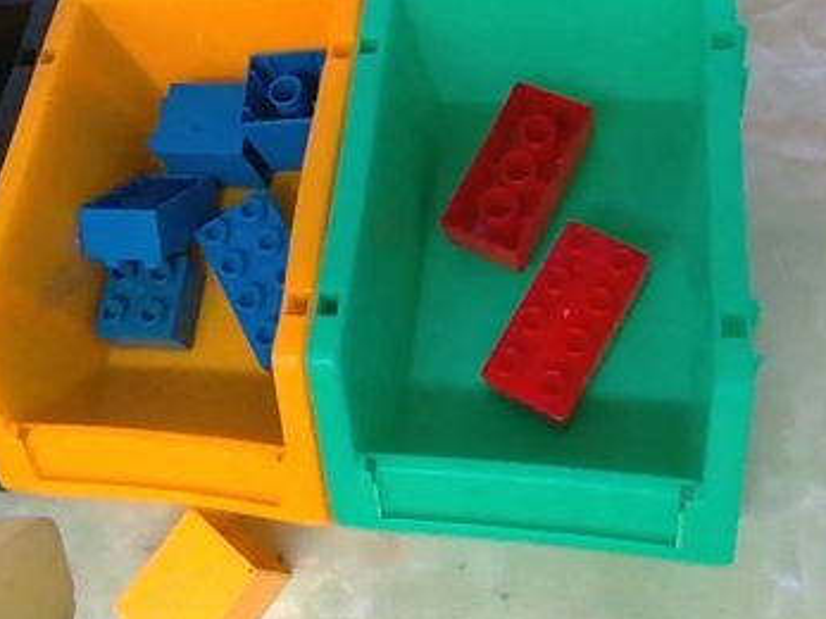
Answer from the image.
[request] Trimming the picture strip by strip from its bottom, does the orange lego at [208, 584] survive longer than the red lego at [510, 191]?
[reply] no
[request] If every pixel's y is replaced by the image height minus y, which side of the orange lego at [208, 584] does the red lego at [510, 191] land on, left or right?
[reply] right
[request] Moving leftward in the image from the orange lego at [208, 584], is the gripper heading toward or away from the red lego at [510, 191]?
[reply] away from
